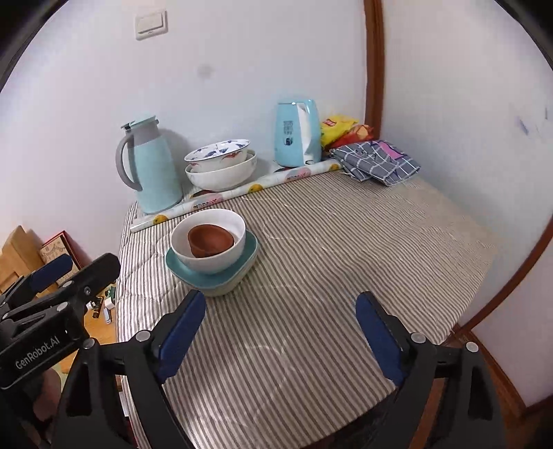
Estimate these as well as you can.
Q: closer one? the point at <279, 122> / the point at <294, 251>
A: The point at <294, 251>.
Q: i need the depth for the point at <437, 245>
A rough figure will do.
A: Roughly 36 centimetres.
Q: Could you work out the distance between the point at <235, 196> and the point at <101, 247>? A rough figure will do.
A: Roughly 54 centimetres.
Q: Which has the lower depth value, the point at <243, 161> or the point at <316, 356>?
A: The point at <316, 356>.
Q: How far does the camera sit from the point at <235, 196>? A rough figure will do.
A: Roughly 50 centimetres.
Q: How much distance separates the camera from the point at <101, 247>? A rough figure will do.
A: Roughly 55 centimetres.
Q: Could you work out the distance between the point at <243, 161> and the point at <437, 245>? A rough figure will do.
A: Roughly 50 centimetres.
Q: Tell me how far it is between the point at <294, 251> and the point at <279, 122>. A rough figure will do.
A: Roughly 39 centimetres.
